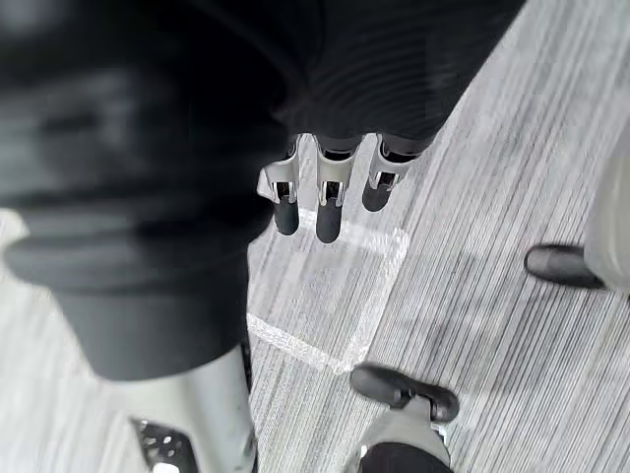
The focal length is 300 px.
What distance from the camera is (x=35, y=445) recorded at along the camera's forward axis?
103.7cm

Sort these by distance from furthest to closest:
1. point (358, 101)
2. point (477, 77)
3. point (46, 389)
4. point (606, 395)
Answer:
point (46, 389) > point (477, 77) > point (606, 395) > point (358, 101)

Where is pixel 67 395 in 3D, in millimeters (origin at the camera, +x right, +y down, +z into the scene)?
(-769, 466, 945)

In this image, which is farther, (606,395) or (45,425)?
(45,425)

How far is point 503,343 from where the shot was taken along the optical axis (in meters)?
0.48

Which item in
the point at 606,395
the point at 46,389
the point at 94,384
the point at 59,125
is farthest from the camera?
the point at 46,389

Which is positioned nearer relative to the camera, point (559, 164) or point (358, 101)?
point (358, 101)

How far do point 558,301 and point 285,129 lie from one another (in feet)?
1.87

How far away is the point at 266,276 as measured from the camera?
641mm

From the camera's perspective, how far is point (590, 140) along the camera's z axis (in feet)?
1.46

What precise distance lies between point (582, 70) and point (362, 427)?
697 mm

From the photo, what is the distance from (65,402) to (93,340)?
125.8 cm

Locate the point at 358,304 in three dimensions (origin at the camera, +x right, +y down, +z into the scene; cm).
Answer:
(9.9, 10.3, 55.7)

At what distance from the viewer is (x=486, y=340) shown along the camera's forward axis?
487 mm

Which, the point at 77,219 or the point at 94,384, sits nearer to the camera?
the point at 77,219

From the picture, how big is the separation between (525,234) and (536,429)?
308 mm

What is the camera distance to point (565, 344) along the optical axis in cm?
45.1

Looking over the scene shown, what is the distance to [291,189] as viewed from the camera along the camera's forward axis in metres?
0.14

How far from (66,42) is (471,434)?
2.091 feet

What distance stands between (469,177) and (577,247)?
0.19 m

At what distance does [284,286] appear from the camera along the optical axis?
2.033 ft

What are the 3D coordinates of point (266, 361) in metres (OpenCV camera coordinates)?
(-0.085, 0.235, 0.629)

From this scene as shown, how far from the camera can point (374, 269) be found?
551 mm
